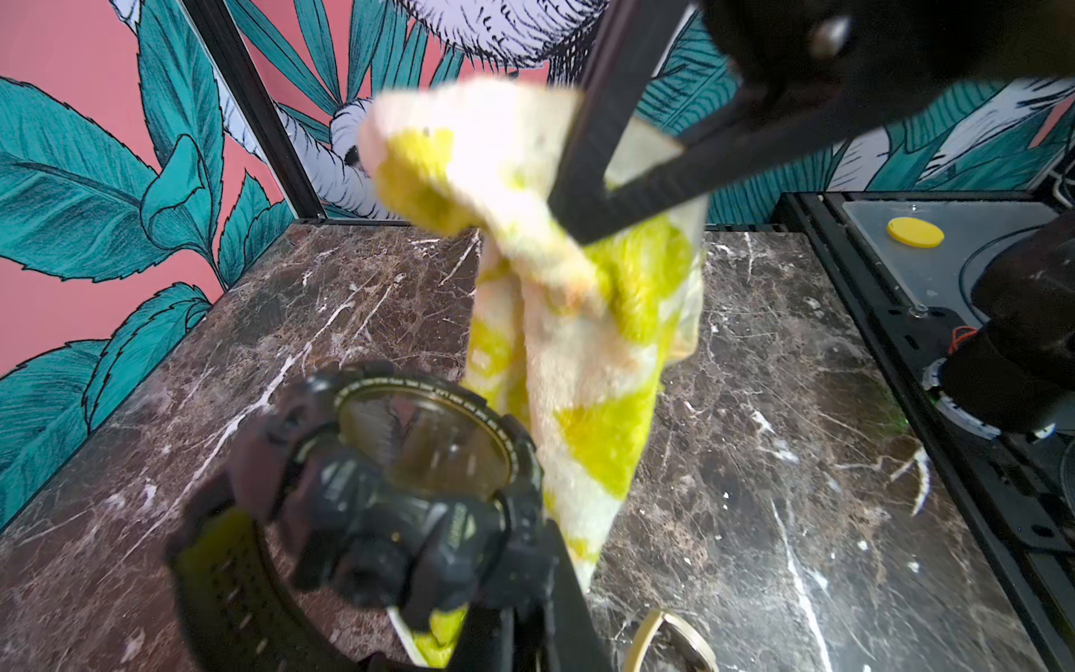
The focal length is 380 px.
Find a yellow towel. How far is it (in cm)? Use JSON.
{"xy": [584, 318], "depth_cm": 10.8}
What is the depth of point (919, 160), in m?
0.470
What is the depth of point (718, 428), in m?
0.309
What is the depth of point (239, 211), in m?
0.533
